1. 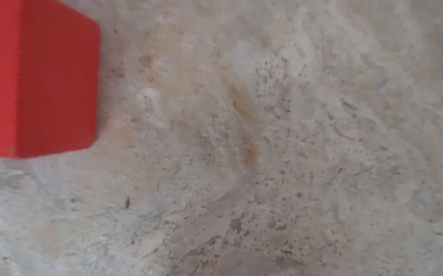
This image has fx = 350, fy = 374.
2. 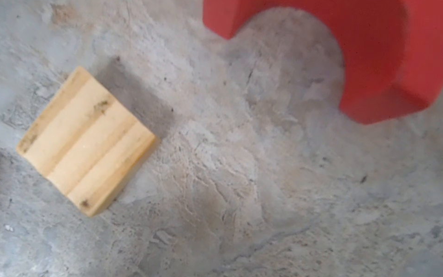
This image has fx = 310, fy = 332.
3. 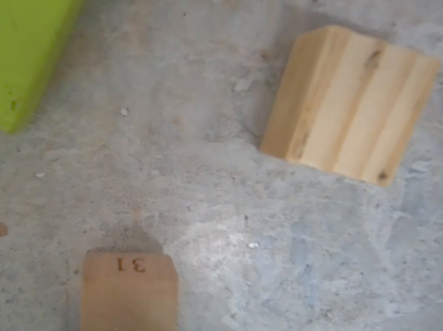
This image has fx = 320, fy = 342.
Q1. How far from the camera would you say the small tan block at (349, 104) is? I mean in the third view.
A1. about 8.9cm

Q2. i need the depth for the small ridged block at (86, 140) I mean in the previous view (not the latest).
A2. about 8.7cm

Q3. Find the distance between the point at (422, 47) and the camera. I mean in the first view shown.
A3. about 8.5cm

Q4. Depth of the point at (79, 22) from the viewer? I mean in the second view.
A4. about 10.3cm

